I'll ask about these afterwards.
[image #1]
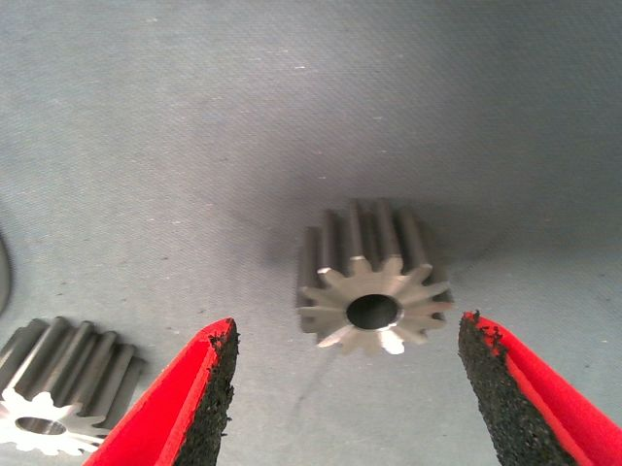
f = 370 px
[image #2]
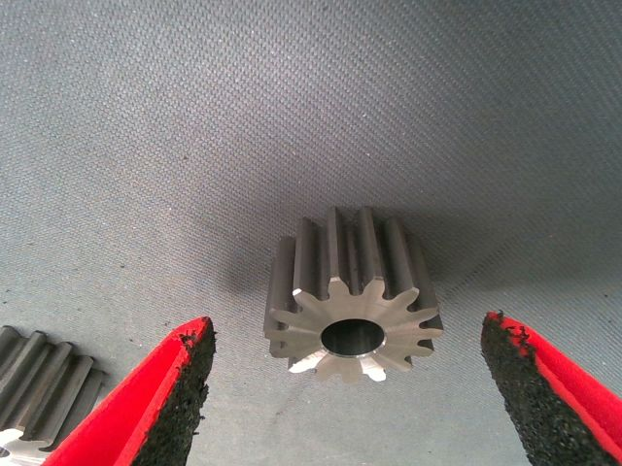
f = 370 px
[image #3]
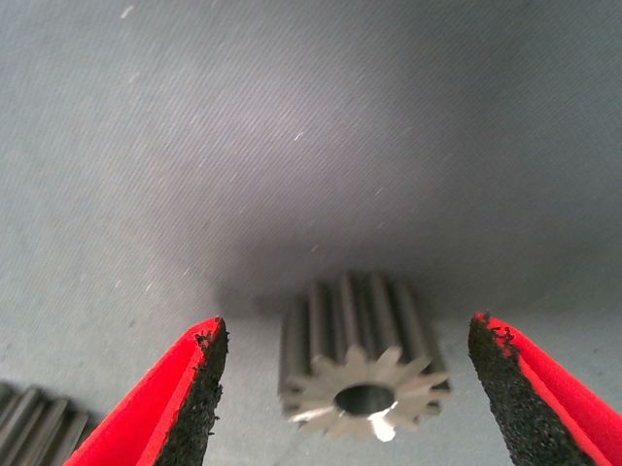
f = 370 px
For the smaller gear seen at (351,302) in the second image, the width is 3.7 cm.
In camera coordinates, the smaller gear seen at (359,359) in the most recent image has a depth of 8.1 cm.
